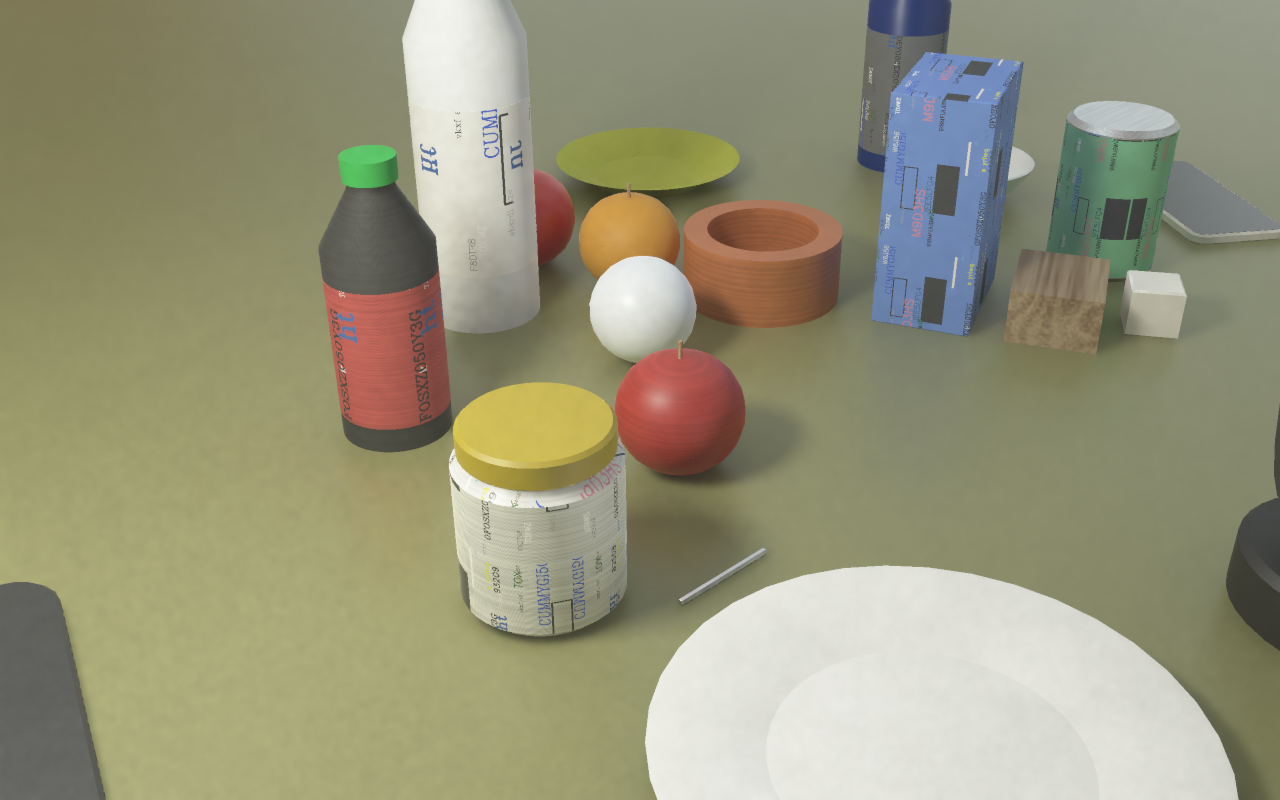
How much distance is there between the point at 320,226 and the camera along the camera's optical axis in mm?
1044

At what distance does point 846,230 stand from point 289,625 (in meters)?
0.568

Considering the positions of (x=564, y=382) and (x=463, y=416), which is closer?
(x=463, y=416)

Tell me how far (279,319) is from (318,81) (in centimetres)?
55.9

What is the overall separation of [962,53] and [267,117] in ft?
2.412

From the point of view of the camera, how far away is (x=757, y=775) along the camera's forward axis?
20.96 inches

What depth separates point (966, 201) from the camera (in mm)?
829

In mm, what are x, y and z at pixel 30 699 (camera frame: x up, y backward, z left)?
(-127, -568, 259)

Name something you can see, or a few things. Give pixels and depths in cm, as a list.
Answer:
- phone (1212, 210): 103.5 cm
- jar (539, 508): 57.3 cm

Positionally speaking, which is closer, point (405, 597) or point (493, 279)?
point (405, 597)

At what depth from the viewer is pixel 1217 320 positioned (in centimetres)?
89.0

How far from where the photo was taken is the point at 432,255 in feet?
2.366

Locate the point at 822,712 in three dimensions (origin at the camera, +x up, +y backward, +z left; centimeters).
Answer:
(-13.2, -56.6, -7.7)

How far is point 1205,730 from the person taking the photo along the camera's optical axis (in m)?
0.539

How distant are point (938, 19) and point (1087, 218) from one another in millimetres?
245

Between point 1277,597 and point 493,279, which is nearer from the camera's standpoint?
point 1277,597

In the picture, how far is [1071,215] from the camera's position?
0.933 metres

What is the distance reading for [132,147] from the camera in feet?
3.966
